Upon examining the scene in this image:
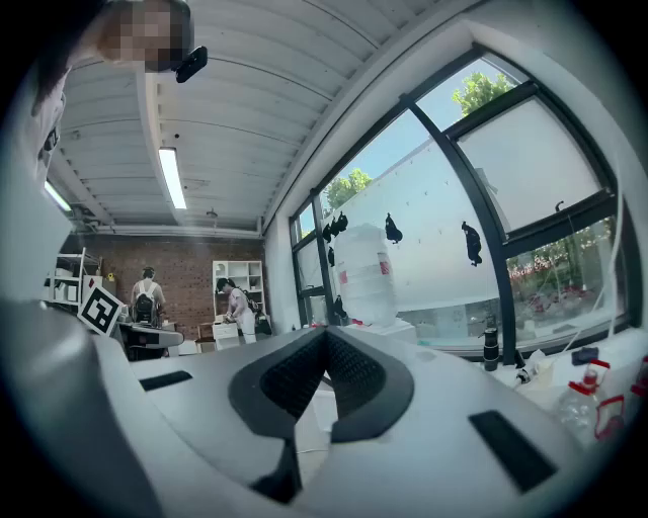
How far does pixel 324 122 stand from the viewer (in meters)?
1.357

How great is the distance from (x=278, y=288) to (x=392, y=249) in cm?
221.9

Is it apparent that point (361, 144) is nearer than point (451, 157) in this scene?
No

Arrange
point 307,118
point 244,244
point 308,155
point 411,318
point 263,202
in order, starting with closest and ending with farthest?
point 411,318 < point 307,118 < point 308,155 < point 263,202 < point 244,244

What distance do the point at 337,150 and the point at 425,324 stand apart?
6.580 feet

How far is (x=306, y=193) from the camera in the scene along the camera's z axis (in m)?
2.420

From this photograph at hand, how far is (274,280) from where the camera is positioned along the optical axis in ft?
9.795

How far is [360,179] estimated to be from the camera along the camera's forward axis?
1.583 metres

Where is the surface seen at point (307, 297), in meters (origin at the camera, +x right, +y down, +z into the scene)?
(-0.345, 0.775, 2.652)

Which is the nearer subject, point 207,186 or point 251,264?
point 207,186

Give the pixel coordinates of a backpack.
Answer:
(148, 296)

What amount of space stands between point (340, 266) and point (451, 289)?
813 millimetres

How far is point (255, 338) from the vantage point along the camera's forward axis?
79.17 inches

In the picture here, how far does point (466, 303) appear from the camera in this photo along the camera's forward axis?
0.764 meters

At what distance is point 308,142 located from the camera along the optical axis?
164.0 cm

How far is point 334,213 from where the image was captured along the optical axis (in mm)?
1943

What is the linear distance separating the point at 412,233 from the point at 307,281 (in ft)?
5.872

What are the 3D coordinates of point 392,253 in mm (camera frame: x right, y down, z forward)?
(570, -10, 1269)
